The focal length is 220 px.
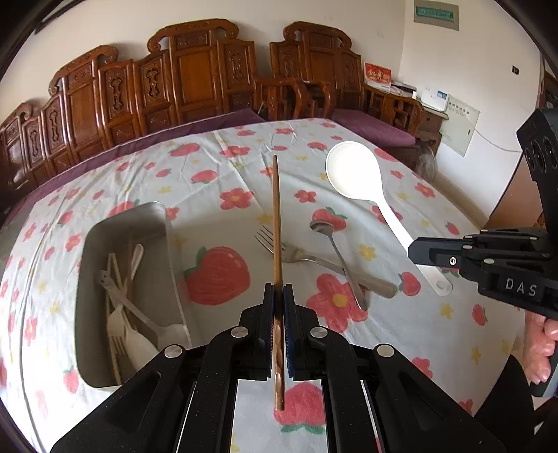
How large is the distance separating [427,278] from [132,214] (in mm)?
325

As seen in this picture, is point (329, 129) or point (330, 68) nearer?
point (329, 129)

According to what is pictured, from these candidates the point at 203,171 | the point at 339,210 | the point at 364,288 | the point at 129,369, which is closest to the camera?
the point at 129,369

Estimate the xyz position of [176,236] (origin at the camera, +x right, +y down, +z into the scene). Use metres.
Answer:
(-0.138, -0.001, 0.268)

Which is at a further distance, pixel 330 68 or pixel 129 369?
pixel 330 68

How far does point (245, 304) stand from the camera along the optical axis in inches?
8.23

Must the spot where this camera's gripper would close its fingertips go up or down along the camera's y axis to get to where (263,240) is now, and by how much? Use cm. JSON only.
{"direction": "up", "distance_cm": 3.1}

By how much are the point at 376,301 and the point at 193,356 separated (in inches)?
7.95

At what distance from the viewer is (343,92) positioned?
1.194 m

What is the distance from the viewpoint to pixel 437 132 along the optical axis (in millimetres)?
1193

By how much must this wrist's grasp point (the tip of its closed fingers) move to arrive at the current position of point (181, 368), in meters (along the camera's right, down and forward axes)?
(-0.034, 0.011, -0.072)

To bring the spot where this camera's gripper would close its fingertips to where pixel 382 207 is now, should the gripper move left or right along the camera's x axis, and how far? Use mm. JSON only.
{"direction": "right", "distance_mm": 90}

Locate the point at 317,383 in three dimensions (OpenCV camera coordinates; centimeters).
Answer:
(3.4, 12.9, 15.6)

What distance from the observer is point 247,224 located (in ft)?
0.941

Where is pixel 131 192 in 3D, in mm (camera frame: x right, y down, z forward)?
(-288, -88, 343)

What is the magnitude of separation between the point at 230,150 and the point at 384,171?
0.348 meters

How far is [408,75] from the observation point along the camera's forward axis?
1.224 metres

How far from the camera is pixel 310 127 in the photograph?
0.586 m

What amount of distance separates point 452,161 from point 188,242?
1.901 metres

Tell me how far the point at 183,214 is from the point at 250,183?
125mm

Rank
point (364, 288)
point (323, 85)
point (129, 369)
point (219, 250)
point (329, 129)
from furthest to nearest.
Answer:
1. point (323, 85)
2. point (329, 129)
3. point (219, 250)
4. point (364, 288)
5. point (129, 369)

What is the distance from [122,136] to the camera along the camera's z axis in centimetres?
86.0

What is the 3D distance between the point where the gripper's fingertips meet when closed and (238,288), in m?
0.103

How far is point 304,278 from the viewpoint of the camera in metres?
0.233

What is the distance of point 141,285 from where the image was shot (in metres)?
0.213

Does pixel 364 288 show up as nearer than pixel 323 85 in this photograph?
Yes

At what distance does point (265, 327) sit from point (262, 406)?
12.2 centimetres
